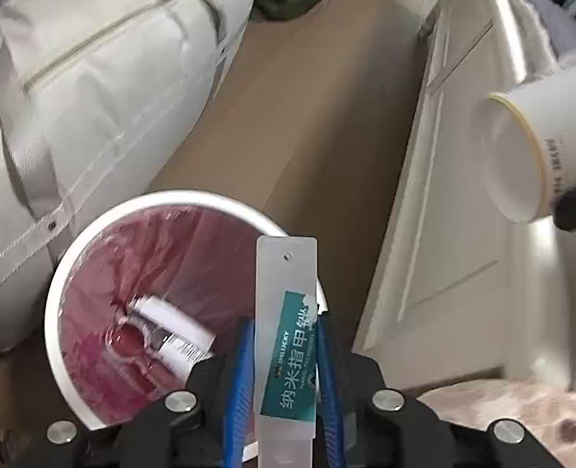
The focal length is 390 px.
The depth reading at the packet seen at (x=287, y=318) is 12 cm.
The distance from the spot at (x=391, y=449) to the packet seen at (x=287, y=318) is 6 cm.
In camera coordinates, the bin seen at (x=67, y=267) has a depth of 31 cm.
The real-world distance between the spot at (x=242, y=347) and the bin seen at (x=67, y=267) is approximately 28 cm.
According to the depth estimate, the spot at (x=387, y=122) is 100 cm from the camera.
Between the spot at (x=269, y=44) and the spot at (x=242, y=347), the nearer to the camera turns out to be the spot at (x=242, y=347).
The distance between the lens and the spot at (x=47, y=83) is 26 cm.
